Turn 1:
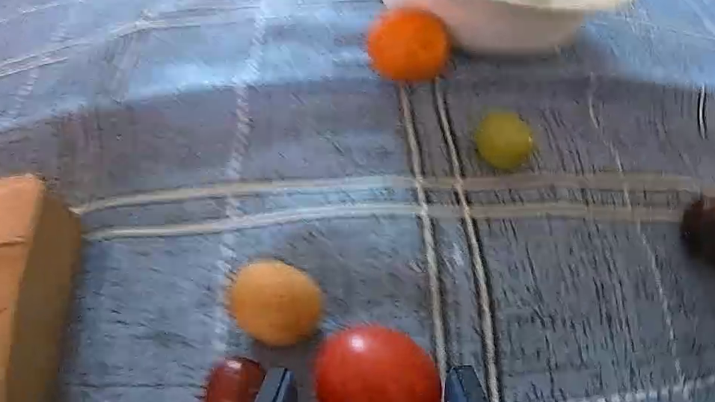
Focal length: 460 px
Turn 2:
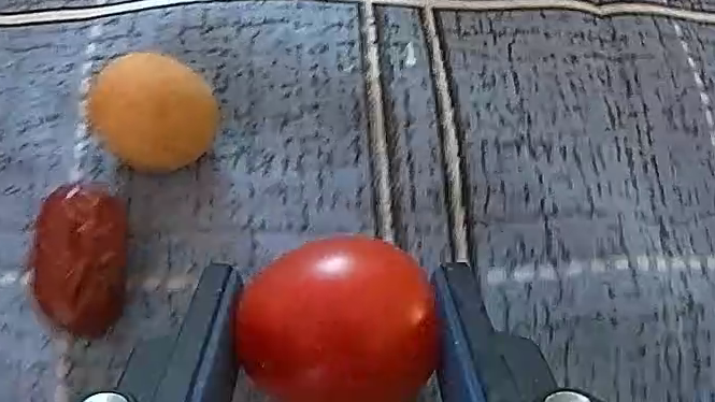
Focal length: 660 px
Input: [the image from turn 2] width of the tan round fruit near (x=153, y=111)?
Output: 26 mm.
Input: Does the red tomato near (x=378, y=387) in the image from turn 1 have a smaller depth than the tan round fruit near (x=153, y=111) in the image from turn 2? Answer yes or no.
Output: Yes.
